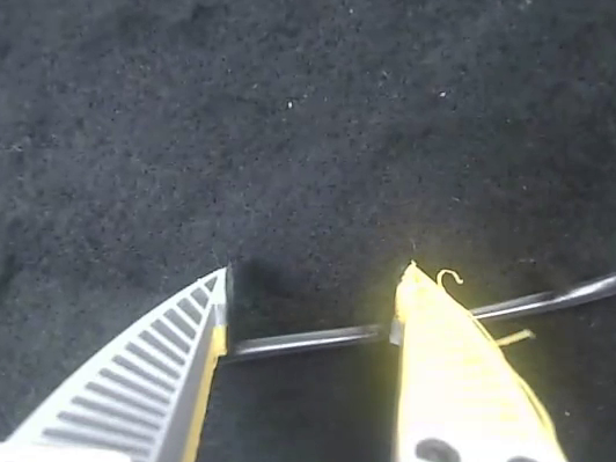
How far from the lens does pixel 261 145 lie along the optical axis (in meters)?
0.119

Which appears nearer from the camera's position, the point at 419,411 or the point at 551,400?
the point at 419,411

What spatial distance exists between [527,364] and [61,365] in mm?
111

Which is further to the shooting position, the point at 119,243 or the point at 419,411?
the point at 119,243

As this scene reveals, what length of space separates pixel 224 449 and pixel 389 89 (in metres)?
0.095

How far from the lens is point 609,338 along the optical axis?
0.421 feet

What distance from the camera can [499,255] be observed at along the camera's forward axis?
12.4 centimetres

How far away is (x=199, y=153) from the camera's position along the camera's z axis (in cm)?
11.9

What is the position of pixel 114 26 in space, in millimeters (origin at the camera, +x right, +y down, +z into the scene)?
(-44, -46, 116)

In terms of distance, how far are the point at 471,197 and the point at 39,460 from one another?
0.097 meters

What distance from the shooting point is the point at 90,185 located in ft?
0.397

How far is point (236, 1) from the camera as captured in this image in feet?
0.377

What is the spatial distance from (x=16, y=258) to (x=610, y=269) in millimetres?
138

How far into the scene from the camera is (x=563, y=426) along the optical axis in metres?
0.131

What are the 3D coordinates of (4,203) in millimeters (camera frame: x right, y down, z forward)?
(-72, -7, 122)

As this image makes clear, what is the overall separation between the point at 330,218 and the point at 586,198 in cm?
5.8

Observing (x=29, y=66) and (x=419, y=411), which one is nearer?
(x=419, y=411)

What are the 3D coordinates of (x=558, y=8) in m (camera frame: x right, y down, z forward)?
(0.055, -0.049, 0.116)

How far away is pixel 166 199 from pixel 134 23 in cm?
4.0

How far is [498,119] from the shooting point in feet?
0.392

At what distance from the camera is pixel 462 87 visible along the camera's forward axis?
11.8 centimetres
